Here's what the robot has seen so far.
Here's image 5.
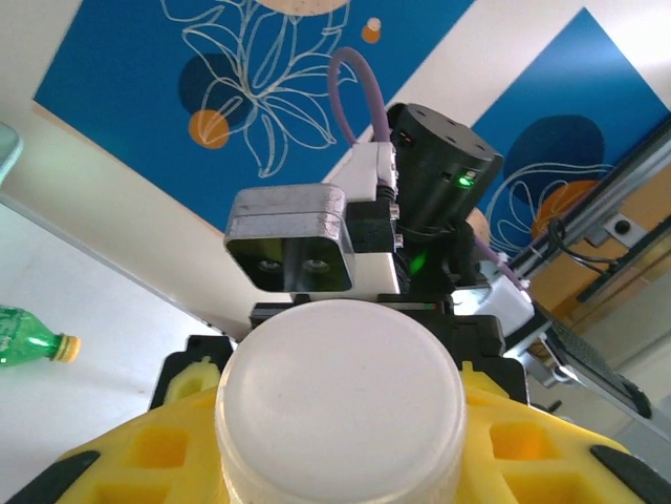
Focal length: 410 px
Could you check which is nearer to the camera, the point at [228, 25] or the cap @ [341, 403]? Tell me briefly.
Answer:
That's the cap @ [341, 403].
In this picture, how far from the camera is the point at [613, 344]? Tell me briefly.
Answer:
Estimated at 192.9 cm.
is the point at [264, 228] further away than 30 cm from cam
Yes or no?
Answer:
no
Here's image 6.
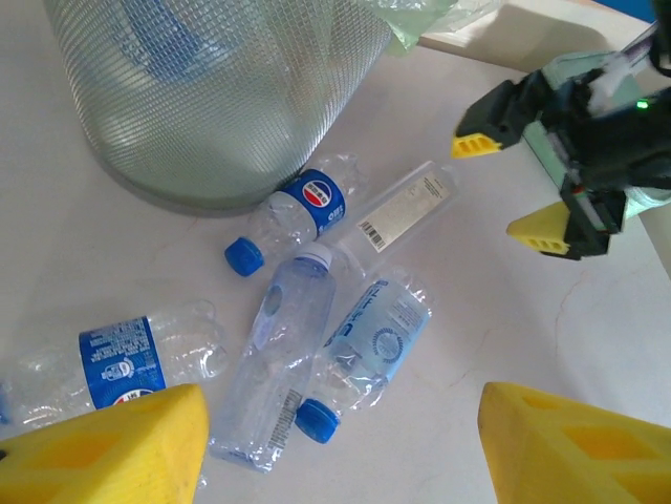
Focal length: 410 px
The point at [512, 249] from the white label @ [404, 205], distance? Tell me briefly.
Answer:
Straight line: 20.3 cm.
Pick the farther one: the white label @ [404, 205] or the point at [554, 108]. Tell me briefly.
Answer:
My answer is the white label @ [404, 205].
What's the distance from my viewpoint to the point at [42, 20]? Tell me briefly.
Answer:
Somewhere near 39.2 cm.
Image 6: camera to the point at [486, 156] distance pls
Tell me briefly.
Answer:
It's roughly 57.8 cm from the lens.
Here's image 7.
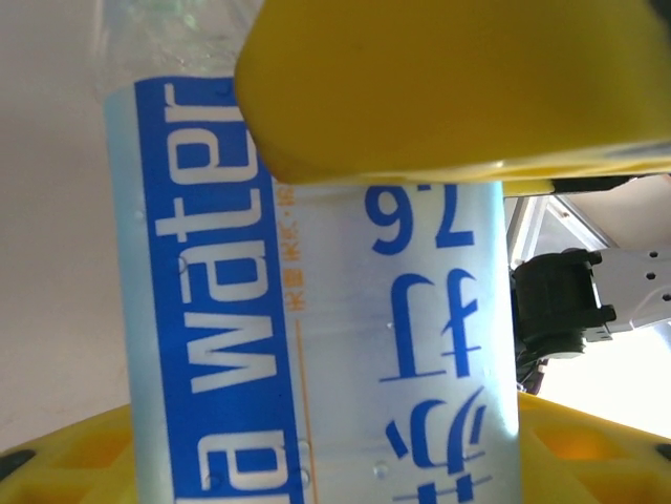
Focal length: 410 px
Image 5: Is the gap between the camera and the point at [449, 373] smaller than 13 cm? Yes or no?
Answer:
yes
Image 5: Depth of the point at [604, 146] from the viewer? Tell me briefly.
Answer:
The camera is 65.6 cm from the point at [604, 146].
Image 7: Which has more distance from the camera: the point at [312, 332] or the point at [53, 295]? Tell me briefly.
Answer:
The farther one is the point at [53, 295].
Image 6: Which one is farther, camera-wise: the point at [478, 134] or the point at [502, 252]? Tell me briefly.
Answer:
The farther one is the point at [502, 252].
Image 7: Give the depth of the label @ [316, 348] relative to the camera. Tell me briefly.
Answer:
Maybe 5.6 cm.
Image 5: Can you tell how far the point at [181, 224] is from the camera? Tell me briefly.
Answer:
70.3 cm.
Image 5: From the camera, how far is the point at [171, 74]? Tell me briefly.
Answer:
Maybe 60.3 cm.
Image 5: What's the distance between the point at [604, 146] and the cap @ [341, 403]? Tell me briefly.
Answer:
Roughly 75.9 cm in a straight line.
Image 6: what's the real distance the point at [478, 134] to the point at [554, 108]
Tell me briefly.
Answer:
It's about 5.1 cm.
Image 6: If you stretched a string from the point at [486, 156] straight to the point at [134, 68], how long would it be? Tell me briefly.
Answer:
Around 47.9 cm, point to point.
